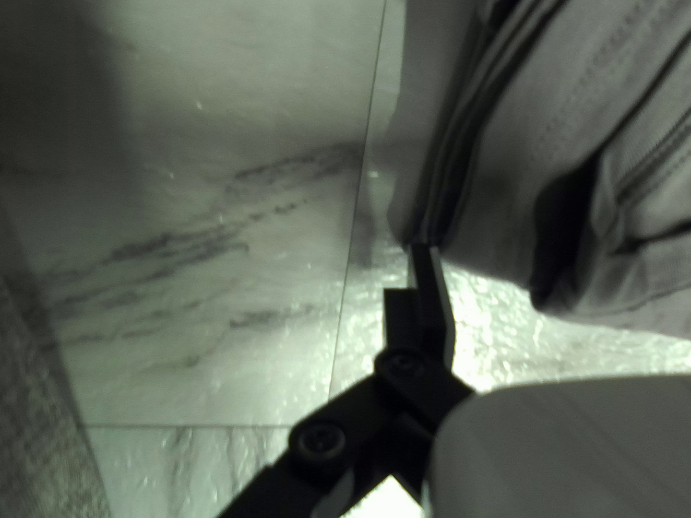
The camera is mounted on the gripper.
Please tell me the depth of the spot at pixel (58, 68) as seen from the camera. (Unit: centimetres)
I'd say 13.6 centimetres.
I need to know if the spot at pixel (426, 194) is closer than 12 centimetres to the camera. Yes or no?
no
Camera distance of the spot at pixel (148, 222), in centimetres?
14.8 centimetres or so.
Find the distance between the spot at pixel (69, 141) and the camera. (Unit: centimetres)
The camera is 14.0 centimetres from the spot at pixel (69, 141).
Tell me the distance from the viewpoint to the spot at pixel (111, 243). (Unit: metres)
I'd say 0.147 metres.
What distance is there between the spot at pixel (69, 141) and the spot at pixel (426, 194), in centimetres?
Roughly 10.3 centimetres in a straight line.
